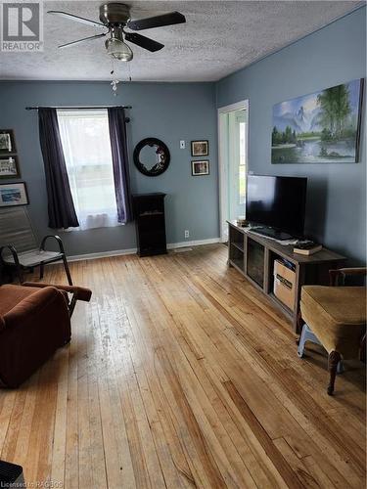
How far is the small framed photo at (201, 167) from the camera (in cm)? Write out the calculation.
Endpoints: (191, 168), (209, 168)
Physical size ≈ 28.2 cm
Size in the image = 209 − 191 = 18 px
Focal length ≈ 320 px
Depth = focal length × physical size / size in the image = 320 × 28.2 / 18 = 501.3 cm
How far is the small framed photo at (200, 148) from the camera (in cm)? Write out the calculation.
Endpoints: (190, 148), (208, 148)
Physical size ≈ 27.7 cm
Size in the image = 208 − 190 = 18 px
Depth = focal length × physical size / size in the image = 320 × 27.7 / 18 = 492.4 cm
